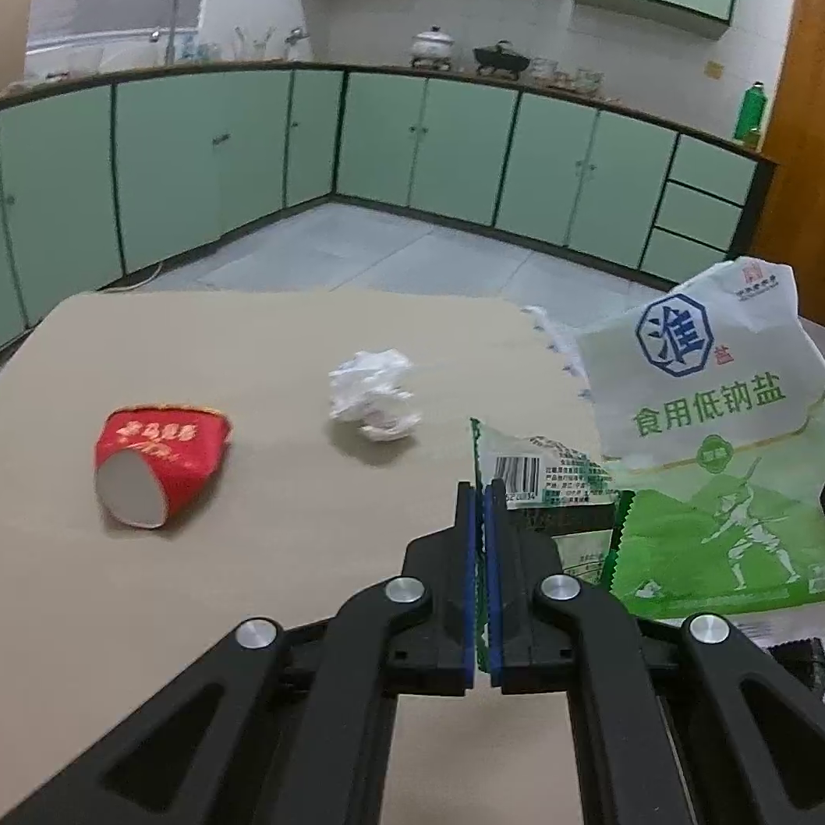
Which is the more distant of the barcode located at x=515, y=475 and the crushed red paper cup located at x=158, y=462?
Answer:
The crushed red paper cup
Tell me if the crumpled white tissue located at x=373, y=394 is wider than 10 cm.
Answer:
No
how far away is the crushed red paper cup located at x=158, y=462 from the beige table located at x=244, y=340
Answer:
Approx. 18.8 cm
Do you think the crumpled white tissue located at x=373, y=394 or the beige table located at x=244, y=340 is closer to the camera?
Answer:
The crumpled white tissue
